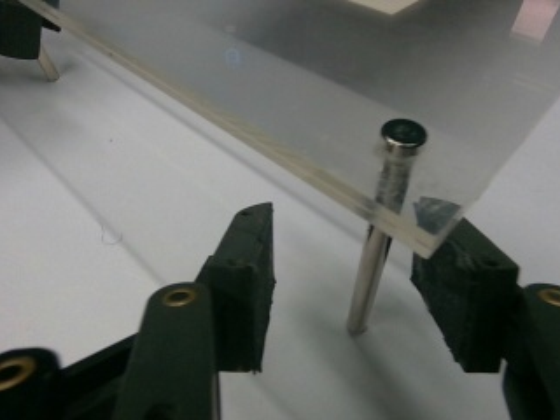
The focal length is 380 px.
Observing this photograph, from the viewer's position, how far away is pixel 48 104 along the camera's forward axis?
0.684 ft

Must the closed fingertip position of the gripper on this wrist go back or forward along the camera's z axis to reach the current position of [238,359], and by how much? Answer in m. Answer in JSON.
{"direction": "back", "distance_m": 0.044}

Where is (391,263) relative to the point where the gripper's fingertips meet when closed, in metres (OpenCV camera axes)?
(0.018, 0.011, 0.011)

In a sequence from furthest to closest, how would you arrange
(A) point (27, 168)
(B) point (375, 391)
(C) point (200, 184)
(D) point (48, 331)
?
1. (A) point (27, 168)
2. (C) point (200, 184)
3. (D) point (48, 331)
4. (B) point (375, 391)

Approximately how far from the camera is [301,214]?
140mm

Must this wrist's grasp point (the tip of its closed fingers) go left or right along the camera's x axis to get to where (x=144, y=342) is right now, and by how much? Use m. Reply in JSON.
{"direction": "left", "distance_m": 0.037}

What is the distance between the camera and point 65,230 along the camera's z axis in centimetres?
15.7

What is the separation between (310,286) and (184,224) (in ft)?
0.180

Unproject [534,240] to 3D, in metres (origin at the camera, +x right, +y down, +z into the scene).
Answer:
(0.083, 0.010, 0.117)

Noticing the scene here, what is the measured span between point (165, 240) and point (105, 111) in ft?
0.299

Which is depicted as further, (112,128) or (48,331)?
(112,128)

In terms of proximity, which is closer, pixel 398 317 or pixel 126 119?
pixel 398 317

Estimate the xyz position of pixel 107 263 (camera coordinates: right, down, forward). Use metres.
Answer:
(-0.062, 0.019, 0.144)

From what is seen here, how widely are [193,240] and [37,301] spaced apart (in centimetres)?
5.7

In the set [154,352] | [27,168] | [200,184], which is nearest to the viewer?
[154,352]

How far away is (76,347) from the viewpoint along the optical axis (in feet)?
0.419

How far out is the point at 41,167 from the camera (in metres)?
0.181

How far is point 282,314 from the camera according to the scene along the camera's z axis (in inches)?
4.74

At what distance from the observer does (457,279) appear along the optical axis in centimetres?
6.7

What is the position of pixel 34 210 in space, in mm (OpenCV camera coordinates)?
(-101, 0, 166)

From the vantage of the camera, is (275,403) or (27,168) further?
(27,168)

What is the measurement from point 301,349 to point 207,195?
0.233 feet

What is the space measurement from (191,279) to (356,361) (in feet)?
0.198

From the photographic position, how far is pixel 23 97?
0.711 feet

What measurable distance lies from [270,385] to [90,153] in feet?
0.437

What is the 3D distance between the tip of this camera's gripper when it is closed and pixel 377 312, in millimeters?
28

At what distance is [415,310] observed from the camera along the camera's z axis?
113mm
